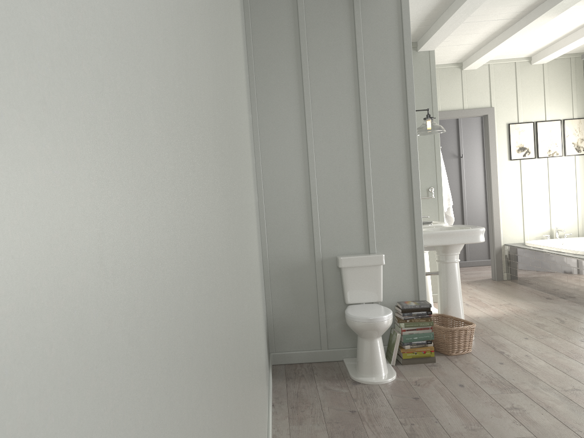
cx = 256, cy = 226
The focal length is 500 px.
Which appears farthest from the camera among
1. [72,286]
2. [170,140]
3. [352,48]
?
[352,48]

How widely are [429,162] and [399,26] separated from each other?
6.89 feet

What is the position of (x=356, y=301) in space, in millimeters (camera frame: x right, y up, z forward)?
(713, -534, 3615)

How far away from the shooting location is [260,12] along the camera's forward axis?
11.9 ft

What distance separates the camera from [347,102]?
3652mm

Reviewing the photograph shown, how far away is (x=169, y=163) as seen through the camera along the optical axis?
1.78 feet

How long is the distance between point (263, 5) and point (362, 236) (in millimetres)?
1819

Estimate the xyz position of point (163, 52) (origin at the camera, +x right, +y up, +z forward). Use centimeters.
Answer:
(-10, 19, 56)

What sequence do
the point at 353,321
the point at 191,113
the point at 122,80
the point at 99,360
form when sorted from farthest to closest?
the point at 353,321
the point at 191,113
the point at 122,80
the point at 99,360

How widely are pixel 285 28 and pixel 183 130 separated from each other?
328 cm

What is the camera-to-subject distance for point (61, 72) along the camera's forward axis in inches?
10.7

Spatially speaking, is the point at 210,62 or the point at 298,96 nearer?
the point at 210,62

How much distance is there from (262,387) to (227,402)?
1.39 meters

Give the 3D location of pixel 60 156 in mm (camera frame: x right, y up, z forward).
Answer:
(-102, 36, 261)

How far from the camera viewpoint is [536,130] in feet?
20.8

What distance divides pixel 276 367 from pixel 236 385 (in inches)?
106

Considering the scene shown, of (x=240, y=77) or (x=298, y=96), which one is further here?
(x=298, y=96)

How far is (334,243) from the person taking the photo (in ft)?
12.2

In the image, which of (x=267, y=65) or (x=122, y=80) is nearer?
(x=122, y=80)

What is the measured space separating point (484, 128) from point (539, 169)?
0.85 m

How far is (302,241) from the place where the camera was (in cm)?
371

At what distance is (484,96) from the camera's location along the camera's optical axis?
634 centimetres

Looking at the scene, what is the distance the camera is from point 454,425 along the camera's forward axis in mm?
2582
